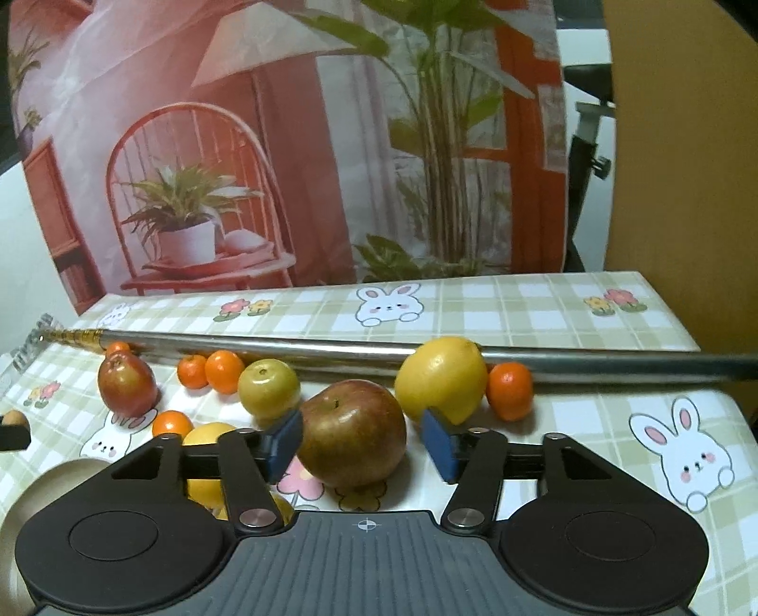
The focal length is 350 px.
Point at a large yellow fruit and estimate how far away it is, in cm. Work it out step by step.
Pixel: (443, 377)
Opposite edges: (396, 376), (486, 382)
Size in pixels = sqrt((486 - 396)^2 + (382 - 376)^2) = 90 px
Real size: about 5.8 cm
Distance from the camera = focal length * real size / size in pixels = 350 * 5.8 / 90 = 22.6 cm
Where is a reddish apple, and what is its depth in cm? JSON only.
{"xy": [354, 424], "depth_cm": 15.9}
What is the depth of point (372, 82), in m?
0.46
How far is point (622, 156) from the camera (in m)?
0.32
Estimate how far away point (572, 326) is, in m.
0.30
